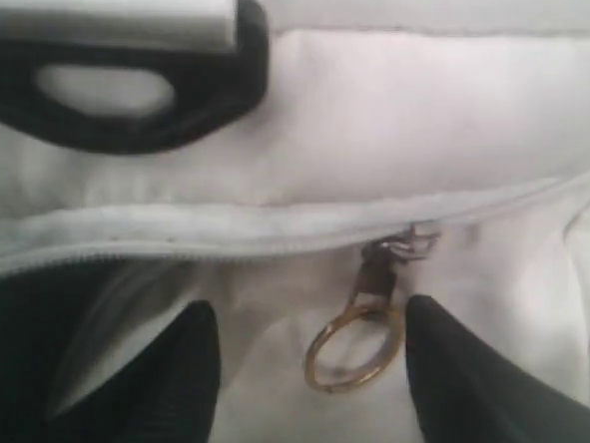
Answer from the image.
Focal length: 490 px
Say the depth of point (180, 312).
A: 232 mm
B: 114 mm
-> B
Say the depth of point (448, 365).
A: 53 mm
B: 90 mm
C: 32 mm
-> B
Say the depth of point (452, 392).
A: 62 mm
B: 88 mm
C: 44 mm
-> B
